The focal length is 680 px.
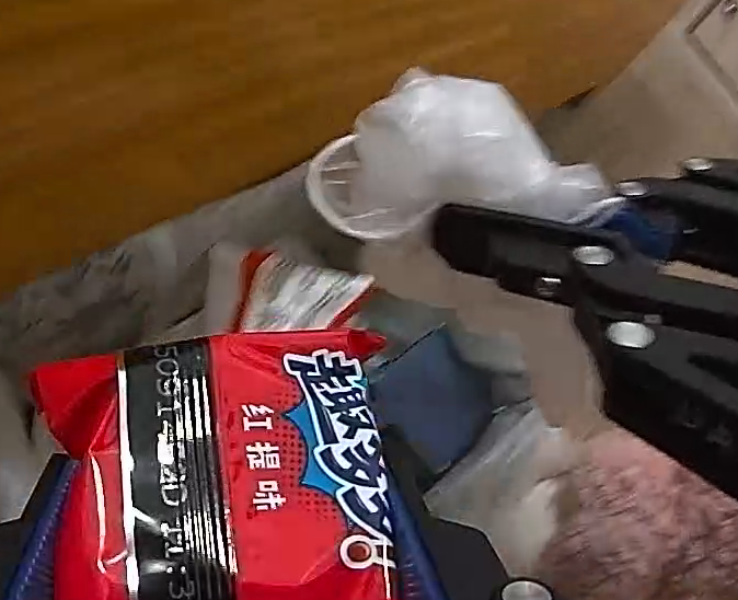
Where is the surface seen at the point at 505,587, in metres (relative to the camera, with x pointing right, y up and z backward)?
(0.019, -0.037, -0.081)

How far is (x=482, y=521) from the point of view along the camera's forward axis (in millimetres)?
302

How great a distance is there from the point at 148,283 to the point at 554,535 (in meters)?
0.272

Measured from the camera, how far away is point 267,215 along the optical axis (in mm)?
329

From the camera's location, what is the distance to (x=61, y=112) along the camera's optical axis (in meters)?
0.172

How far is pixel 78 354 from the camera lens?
303mm

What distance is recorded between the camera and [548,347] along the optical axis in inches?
6.35

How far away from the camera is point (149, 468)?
0.095 meters

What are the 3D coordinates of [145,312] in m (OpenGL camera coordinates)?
(-0.107, -0.006, -0.311)

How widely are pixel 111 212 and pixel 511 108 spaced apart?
16.0cm

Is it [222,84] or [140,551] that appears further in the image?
[222,84]

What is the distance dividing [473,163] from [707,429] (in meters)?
0.077

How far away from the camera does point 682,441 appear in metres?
0.100

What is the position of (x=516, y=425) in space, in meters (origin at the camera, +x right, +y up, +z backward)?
(0.080, -0.065, -0.349)

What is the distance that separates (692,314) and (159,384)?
0.094 m

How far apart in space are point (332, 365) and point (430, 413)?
9.35 inches

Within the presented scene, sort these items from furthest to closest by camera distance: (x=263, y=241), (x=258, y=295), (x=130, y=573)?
(x=263, y=241), (x=258, y=295), (x=130, y=573)

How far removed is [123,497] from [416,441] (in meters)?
0.252

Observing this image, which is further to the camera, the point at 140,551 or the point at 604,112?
the point at 604,112

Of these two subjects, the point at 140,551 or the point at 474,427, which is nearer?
the point at 140,551

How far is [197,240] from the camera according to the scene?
29.6 cm

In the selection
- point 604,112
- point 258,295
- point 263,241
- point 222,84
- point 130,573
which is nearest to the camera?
point 130,573

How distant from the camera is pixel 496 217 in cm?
14.7
